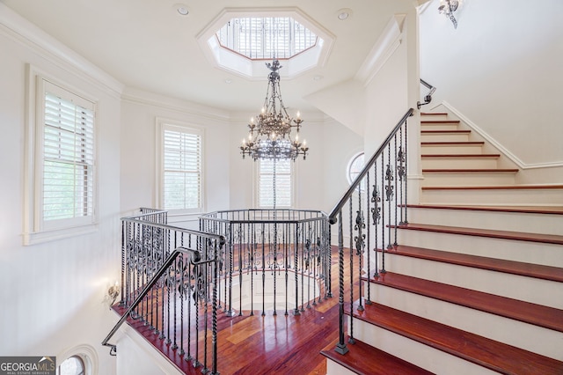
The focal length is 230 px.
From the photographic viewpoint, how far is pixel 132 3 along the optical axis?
2662mm

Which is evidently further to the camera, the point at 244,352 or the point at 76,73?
the point at 76,73

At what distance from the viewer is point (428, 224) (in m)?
2.29

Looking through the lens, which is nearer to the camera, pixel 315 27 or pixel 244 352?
pixel 244 352

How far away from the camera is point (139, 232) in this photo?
301cm

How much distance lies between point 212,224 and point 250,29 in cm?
386

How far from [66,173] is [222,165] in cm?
331

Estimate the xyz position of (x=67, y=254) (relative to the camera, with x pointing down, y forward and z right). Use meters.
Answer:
(1.01, 3.47, -3.22)

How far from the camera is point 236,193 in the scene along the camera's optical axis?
655cm

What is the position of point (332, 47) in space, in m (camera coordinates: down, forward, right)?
(-2.15, 3.54, 0.79)

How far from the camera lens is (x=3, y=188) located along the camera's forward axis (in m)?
2.70

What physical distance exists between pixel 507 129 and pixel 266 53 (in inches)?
162

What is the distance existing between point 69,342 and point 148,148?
360 cm

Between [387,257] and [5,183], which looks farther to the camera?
[5,183]

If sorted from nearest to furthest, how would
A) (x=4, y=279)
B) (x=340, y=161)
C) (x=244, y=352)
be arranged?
(x=244, y=352), (x=4, y=279), (x=340, y=161)

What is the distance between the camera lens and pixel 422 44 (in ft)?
15.0

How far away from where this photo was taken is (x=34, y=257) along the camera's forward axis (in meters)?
3.00

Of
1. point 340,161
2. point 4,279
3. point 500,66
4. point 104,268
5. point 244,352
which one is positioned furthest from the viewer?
point 340,161

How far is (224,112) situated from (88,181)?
360 centimetres

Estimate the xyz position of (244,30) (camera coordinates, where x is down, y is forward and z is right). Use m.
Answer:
(-3.12, 4.59, -0.72)

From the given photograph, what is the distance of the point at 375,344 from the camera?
1.63 meters

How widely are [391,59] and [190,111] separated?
4.57 m

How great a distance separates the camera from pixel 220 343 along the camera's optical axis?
84.8 inches
